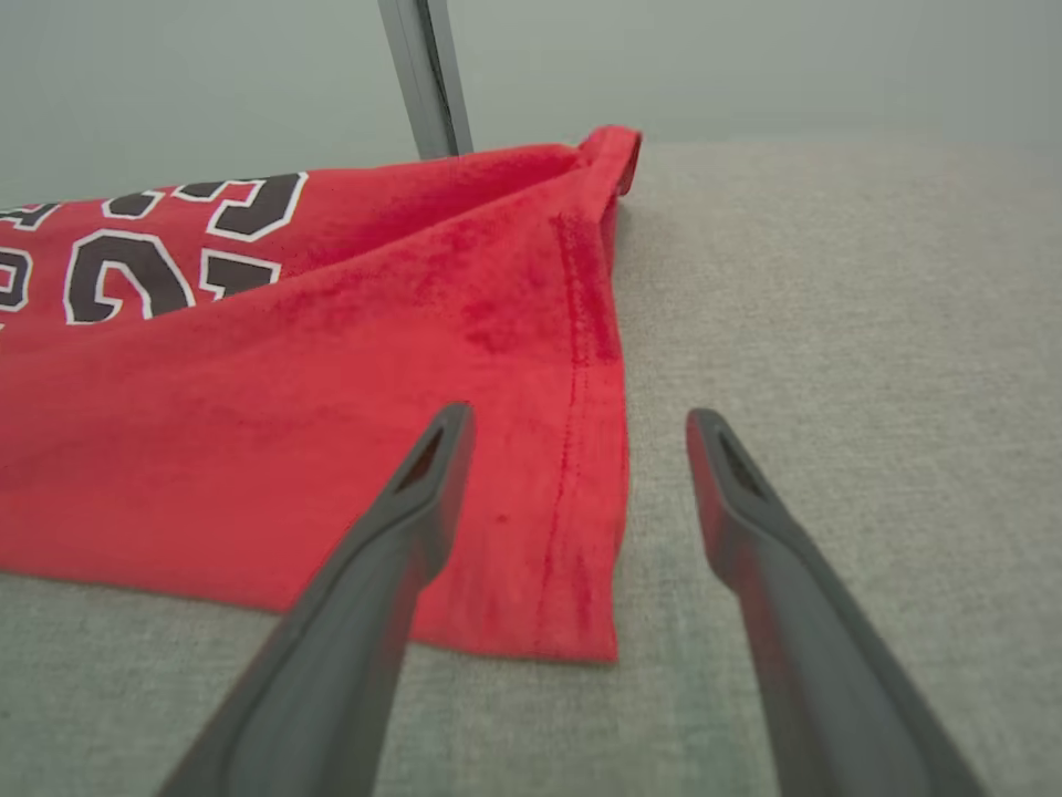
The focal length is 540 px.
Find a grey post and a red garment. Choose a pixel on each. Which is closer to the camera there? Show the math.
Grey post: pixel (423, 78), depth ≈ 56.4 cm
Red garment: pixel (246, 443), depth ≈ 15.6 cm
Compare the depths: 15.6 < 56.4
Closer to the camera: red garment
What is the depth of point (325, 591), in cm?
6.5
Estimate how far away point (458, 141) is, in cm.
60.7
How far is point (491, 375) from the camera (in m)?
0.174
